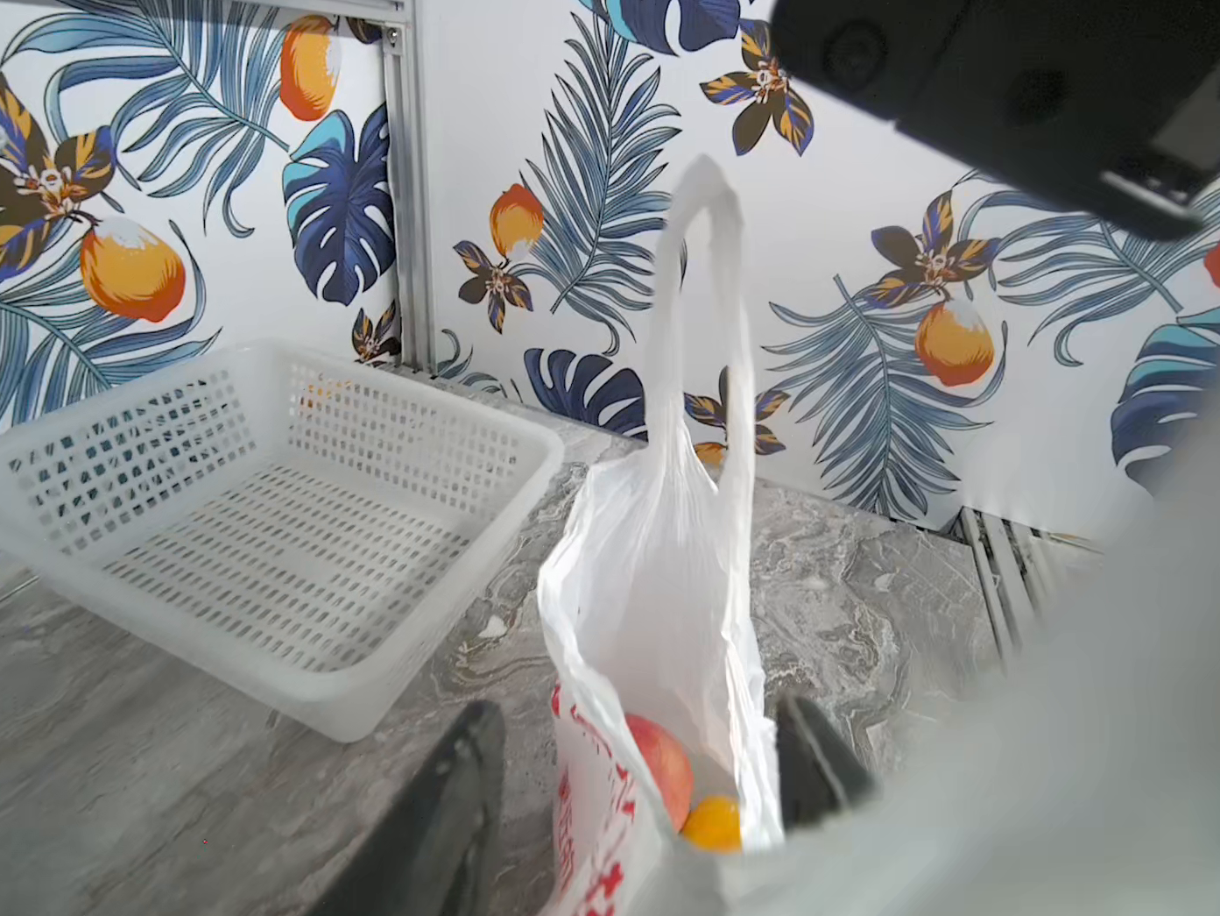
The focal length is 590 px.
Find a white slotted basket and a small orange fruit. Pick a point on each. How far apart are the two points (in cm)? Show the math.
White slotted basket: pixel (279, 506), depth ≈ 52.8 cm
Small orange fruit: pixel (133, 268), depth ≈ 47.2 cm
Offset across the image ≈ 20.5 cm
Depth offset = 52.8 − 47.2 = 5.6 cm
Distance = √(offset across the image² + depth offset²) = √(20.5² + 5.6²) = 21.3 cm
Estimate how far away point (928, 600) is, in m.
0.55
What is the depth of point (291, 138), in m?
0.58
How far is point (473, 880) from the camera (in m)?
0.08
